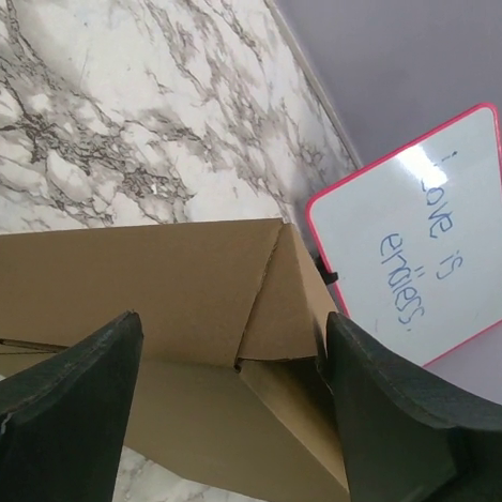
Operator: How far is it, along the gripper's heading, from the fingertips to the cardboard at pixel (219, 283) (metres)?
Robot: 0.017 m
